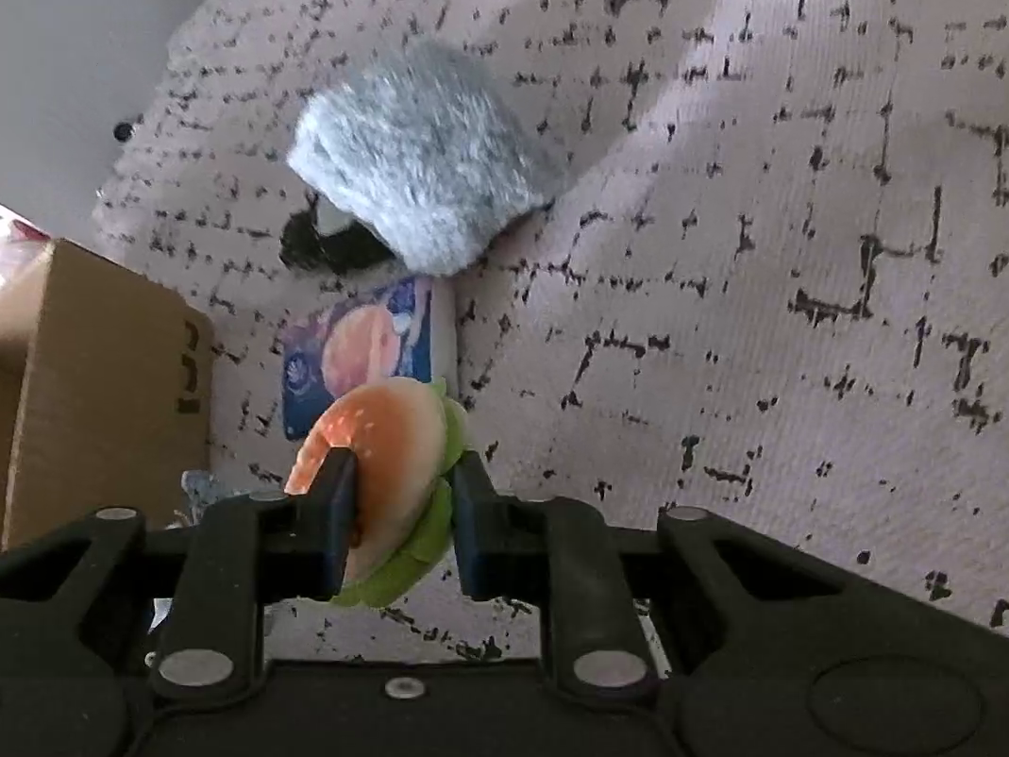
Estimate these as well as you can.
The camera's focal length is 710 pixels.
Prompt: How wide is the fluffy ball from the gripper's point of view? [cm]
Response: 6.0 cm

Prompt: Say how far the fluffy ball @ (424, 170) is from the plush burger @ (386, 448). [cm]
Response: 9.4 cm

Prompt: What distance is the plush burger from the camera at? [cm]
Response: 13.0 cm

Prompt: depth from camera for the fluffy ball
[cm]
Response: 19.8 cm

